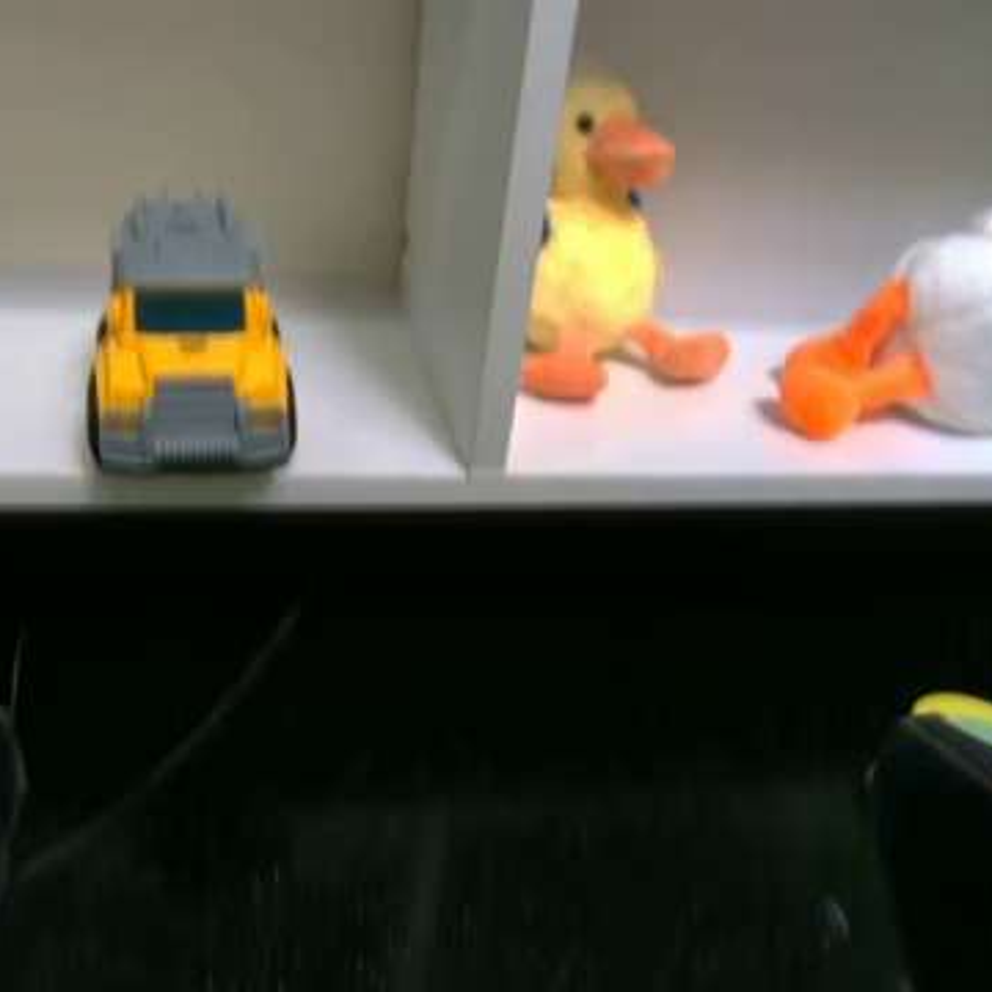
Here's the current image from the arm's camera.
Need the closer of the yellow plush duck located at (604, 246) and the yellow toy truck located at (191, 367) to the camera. Pretty sure it's the yellow toy truck.
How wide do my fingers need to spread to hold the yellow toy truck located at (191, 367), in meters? I'd put it at 0.055m.
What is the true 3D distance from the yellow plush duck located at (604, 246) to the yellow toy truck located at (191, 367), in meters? ~0.181m
